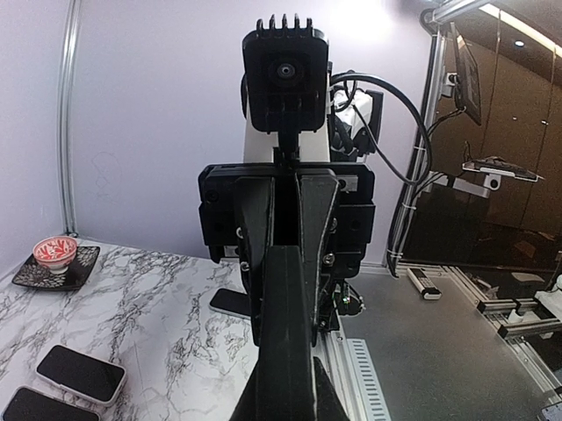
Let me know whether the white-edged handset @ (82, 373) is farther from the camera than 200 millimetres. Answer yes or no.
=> yes
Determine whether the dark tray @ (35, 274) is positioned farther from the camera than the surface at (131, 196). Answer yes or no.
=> no
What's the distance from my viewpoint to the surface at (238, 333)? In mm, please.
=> 510 millimetres
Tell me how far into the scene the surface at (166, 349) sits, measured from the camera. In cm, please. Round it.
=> 44 centimetres
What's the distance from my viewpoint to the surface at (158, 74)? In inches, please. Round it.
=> 26 inches
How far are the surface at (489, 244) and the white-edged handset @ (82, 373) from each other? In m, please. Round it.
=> 3.49 metres
